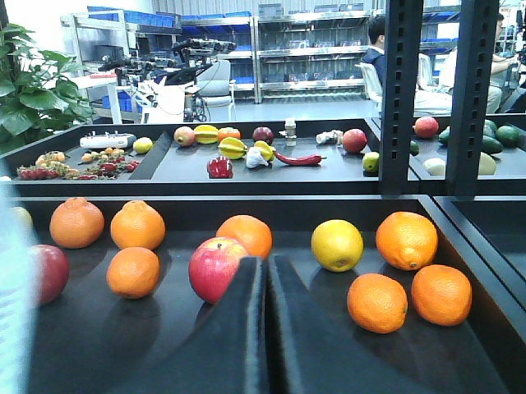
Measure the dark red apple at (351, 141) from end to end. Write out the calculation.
Real span: about 7.6 cm
Opposite edges: (343, 146), (365, 135)
Apparent span = sqrt((365 - 343)^2 + (146 - 135)^2) = 25 px
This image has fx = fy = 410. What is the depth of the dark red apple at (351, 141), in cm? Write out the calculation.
Distance = focal length * real span / apparent span = 410 * 7.6 / 25 = 124.6 cm
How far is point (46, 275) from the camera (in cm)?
59.3
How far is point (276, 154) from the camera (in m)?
1.246
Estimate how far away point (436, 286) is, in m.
0.513
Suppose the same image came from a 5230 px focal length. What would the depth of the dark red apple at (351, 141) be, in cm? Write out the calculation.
Distance = focal length * real span / apparent span = 5230 * 7.6 / 25 = 1589.9 cm
